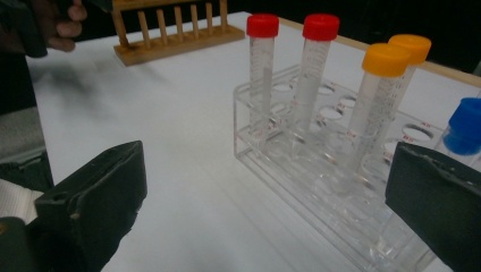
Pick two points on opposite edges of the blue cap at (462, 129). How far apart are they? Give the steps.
Physical size ≈ 2.2 cm
Opposite edges: (462, 100), (462, 154)
Apparent size = 154 − 100 = 54 px
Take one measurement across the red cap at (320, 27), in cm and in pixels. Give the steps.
Physical size ≈ 2.0 cm
Opposite edges: (304, 27), (338, 27)
Apparent size = 338 − 304 = 34 px
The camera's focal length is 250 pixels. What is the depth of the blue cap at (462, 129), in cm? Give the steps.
Distance from the camera = focal length × physical size / apparent size = 250 × 2.2 / 54 = 10.2 cm
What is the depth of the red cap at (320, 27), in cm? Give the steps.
Distance from the camera = focal length × physical size / apparent size = 250 × 2.0 / 34 = 14.7 cm
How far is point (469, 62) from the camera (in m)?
1.686
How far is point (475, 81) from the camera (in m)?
0.397
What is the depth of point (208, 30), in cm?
46.8
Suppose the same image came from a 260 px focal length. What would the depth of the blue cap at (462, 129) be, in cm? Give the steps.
Distance from the camera = focal length × physical size / apparent size = 260 × 2.2 / 54 = 10.6 cm
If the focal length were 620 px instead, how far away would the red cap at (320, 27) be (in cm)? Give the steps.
Distance from the camera = focal length × physical size / apparent size = 620 × 2.0 / 34 = 36.5 cm
